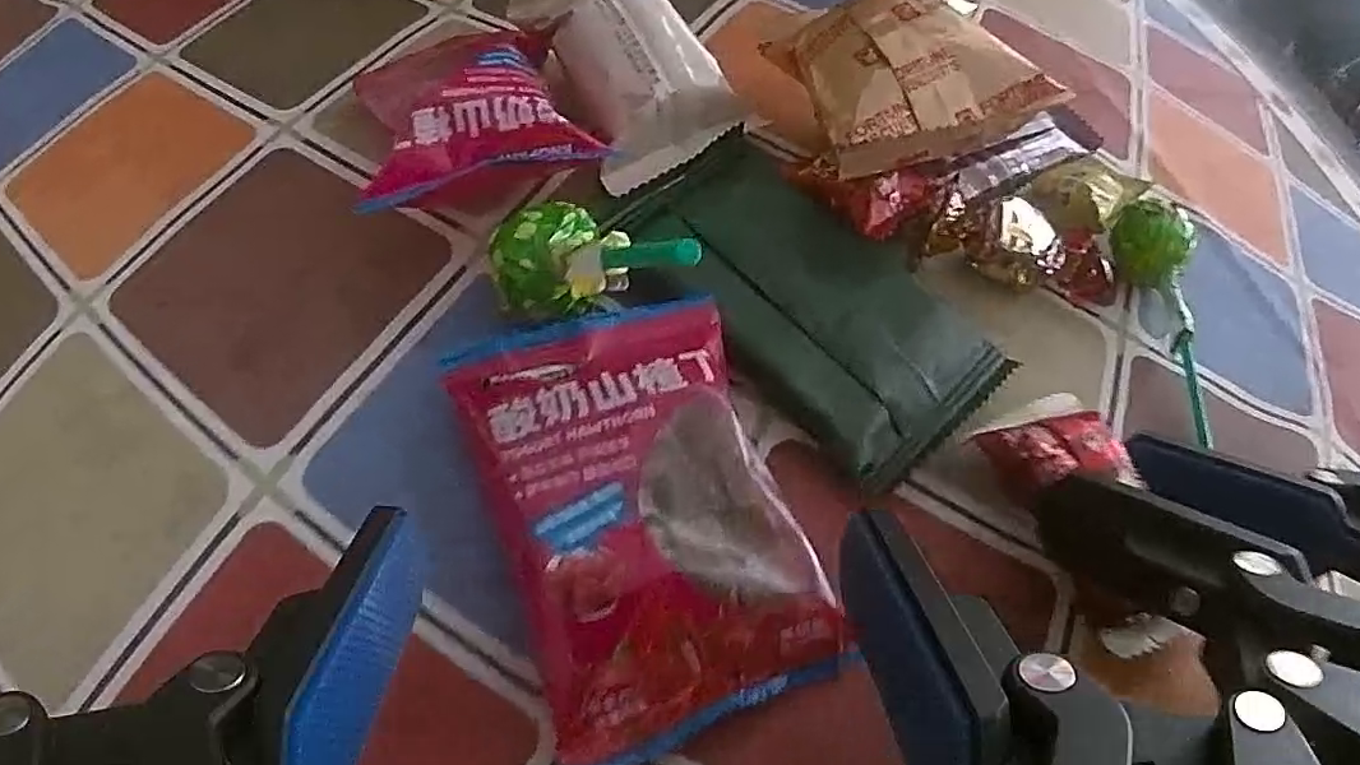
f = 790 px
**Question:** In a y-up frame laid over the photo, is the y component of the offset vector from the pink yogurt hawthorn packet at <674, 587> toward the dark green packet at <829, 316> positive or negative?
**Answer:** Positive

**Question:** In a top-to-bottom list of what's in the photo, would the pink yogurt hawthorn packet at <674, 587> be placed after the white packet at <652, 86>?
**Answer:** Yes

